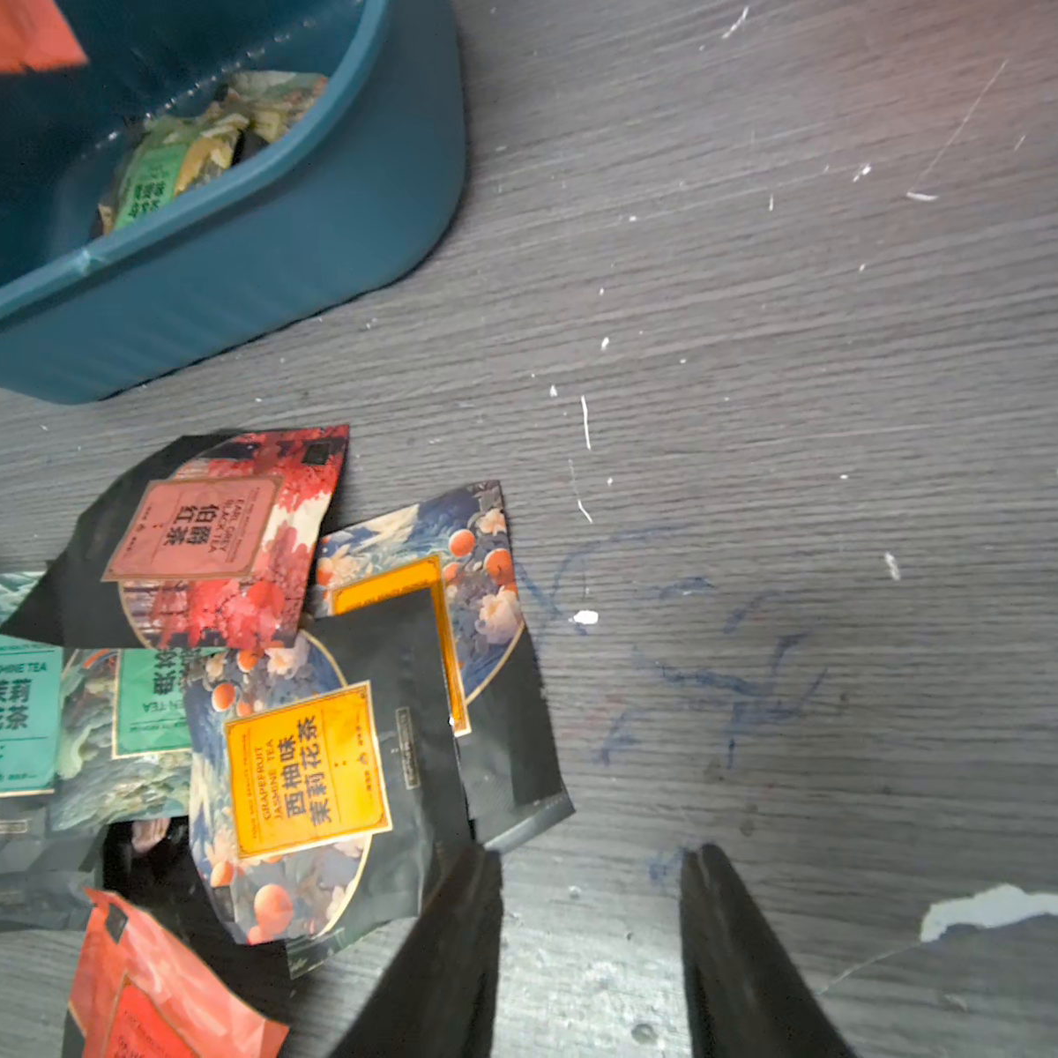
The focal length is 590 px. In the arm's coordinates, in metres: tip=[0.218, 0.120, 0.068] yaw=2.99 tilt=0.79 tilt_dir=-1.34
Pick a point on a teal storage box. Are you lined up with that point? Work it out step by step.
Teal storage box: at (346, 185)
Spot straight below the gripper: (693, 810)
Error right in the picture ≈ -0.086 m
Error up in the picture ≈ 0.158 m
Picture right, in the arm's axes = (cos(yaw), sin(yaw)) = (cos(2.99), sin(2.99)) = (-0.989, 0.151)
Picture up, in the arm's axes = (-sin(yaw), cos(yaw)) = (-0.151, -0.989)
Move = error right × picture right + error up × picture up = -0.086 × (-0.989, 0.151) + 0.158 × (-0.151, -0.989) = (0.061, -0.169) m
New position = tip + move = (0.218, 0.120) + (0.061, -0.169) = (0.279, -0.049) m
Length of the move = √(0.061² + (-0.169)²) = 0.180 m
Lined up (within 0.02 m)? 0.180 ≥ 0.02, so no
